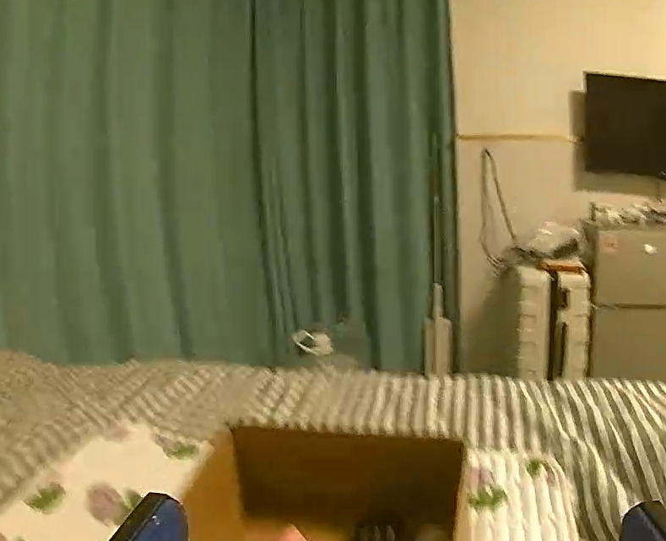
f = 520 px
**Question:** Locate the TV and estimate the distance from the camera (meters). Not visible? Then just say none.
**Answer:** (660, 129), 1.83 m

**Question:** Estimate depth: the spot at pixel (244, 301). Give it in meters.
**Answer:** 2.32 m

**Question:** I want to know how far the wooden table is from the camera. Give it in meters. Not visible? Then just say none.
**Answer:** none

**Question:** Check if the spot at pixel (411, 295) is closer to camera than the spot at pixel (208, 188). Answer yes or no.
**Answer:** no

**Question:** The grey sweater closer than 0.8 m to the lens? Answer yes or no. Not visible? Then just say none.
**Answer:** none

